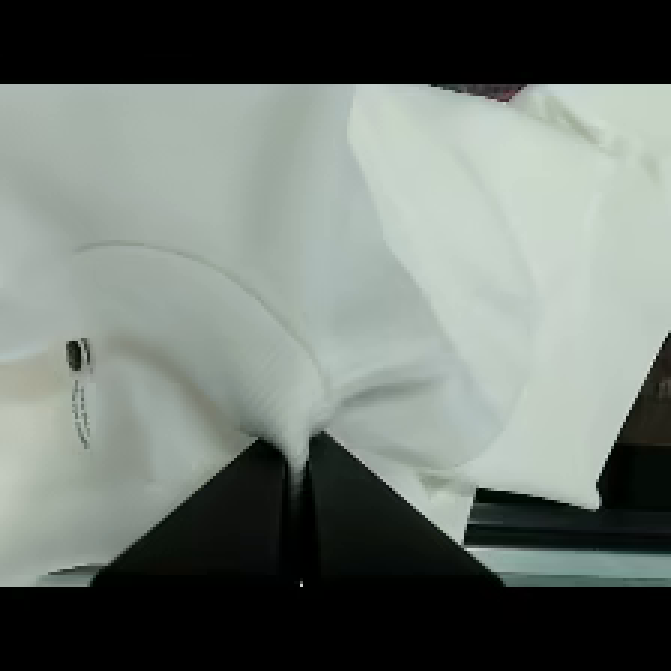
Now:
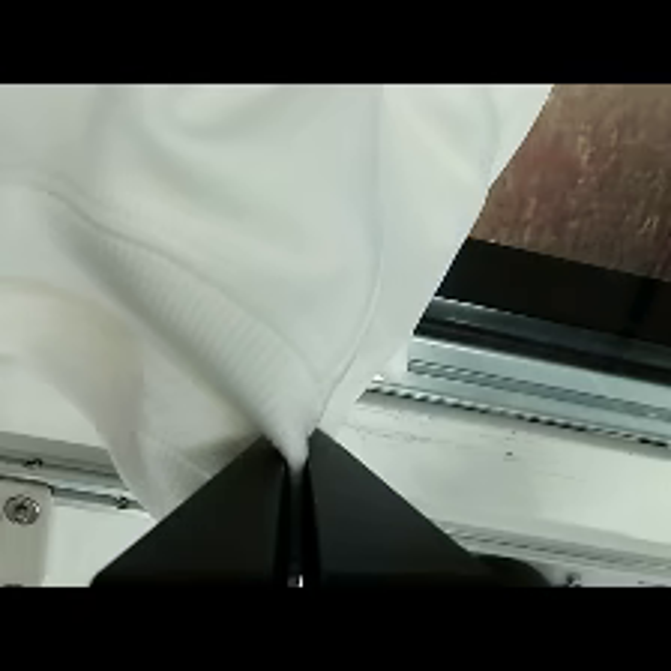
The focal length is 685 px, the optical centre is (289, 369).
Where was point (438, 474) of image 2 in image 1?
out of view
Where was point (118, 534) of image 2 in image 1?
out of view
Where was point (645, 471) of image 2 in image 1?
out of view
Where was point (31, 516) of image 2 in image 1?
out of view
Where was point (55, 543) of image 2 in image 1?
out of view
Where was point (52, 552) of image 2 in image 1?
out of view
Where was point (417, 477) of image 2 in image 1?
out of view
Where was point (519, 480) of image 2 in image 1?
out of view
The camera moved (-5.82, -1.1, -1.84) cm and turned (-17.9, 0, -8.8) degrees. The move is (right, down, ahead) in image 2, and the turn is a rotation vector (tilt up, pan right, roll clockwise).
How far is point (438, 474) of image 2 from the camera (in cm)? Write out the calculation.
In image 1: out of view, so can't triangulate
Depth by eye ≈ 43.2 cm
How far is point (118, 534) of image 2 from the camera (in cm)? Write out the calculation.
In image 1: out of view, so can't triangulate
Depth by eye ≈ 44.2 cm
